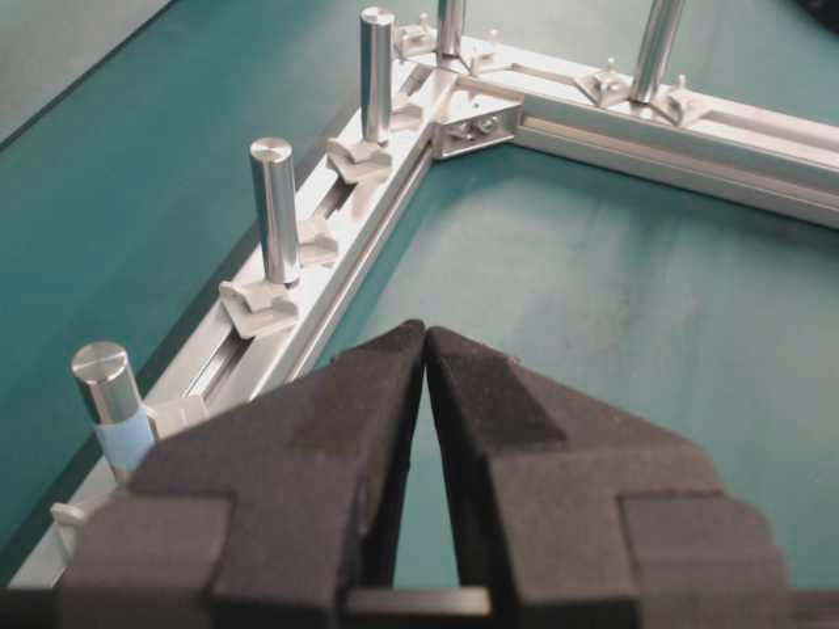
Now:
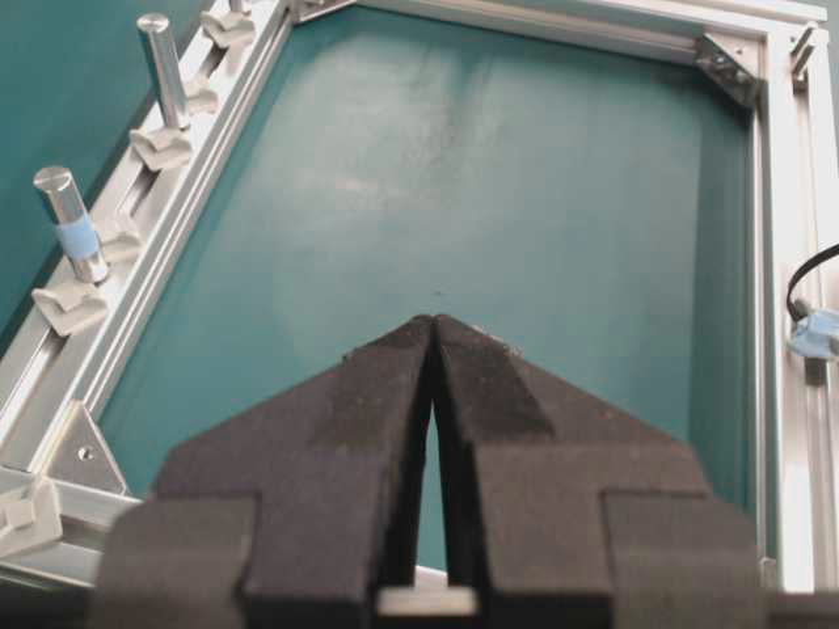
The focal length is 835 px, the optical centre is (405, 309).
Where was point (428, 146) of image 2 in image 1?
[597, 328]
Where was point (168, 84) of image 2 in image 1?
[278, 226]
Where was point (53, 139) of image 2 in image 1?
[126, 276]
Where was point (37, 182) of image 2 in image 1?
[77, 363]
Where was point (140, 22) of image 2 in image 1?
[254, 149]
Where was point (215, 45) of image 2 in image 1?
[340, 179]
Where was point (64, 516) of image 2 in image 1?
out of view
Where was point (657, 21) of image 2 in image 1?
out of view
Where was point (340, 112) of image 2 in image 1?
[485, 273]
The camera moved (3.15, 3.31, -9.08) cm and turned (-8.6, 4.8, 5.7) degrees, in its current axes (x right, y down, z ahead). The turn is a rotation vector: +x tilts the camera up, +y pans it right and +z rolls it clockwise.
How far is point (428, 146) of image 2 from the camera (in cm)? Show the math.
In image 1: (597, 328)
Lens distortion: small
Without the rotation = (597, 328) rotated by (8.6, -4.8, -5.7) degrees = (521, 187)
Shift in x = 521 - 428 = 93 px
Pixels from centre = 521 - 405 = 116 px
Depth = (focal length · move right - pixels from centre · move ahead) / shift = (835 · 3.15 - 116 · (-9.08)) / 93 = (2630.25 - (-1053.28)) / 93 = 3683.53 / 93 = 39.6 cm
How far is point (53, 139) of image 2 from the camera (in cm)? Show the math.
In image 1: (126, 276)
Lens distortion: small
Without the rotation = (126, 276) rotated by (8.6, -4.8, -5.7) degrees = (32, 179)
Shift in y = 179 - 139 = 40 px
Pixels from centre = 179 - 309 = -130 px
Depth = (focal length · move down - pixels from centre · move ahead) / shift = (835 · 3.31 - (-130) · (-9.08)) / 40 = (2763.85 - 1180.4) / 40 = 1583.45 / 40 = 39.6 cm
